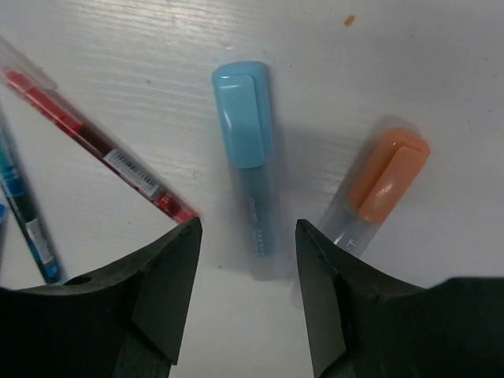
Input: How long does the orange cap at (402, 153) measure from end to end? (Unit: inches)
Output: Best guess, 1.8 inches.
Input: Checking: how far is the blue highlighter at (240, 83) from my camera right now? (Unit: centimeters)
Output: The camera is 13.3 centimeters from the blue highlighter at (240, 83).
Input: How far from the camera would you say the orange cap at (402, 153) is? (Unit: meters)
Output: Looks like 0.138 meters.
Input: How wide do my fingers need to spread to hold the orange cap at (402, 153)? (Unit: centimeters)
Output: Just about 2.2 centimeters.
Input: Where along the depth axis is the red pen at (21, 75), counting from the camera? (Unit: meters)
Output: Estimated at 0.145 meters.
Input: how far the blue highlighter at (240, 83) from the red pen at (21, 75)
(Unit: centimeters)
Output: 10.6 centimeters or so.
